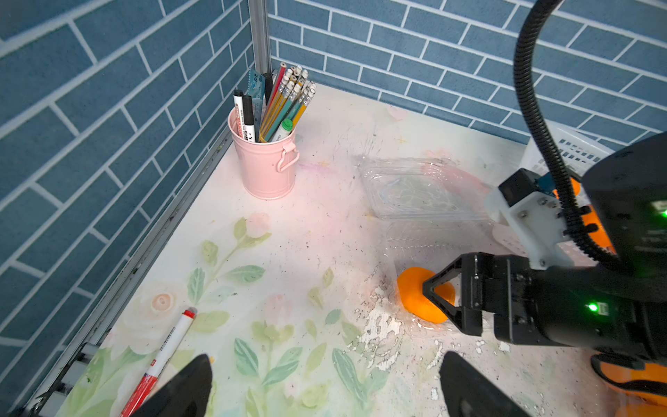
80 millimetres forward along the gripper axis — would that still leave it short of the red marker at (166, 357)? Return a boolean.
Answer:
true
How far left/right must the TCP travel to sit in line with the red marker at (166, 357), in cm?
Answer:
left by 18.8
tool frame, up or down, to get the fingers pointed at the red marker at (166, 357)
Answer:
down
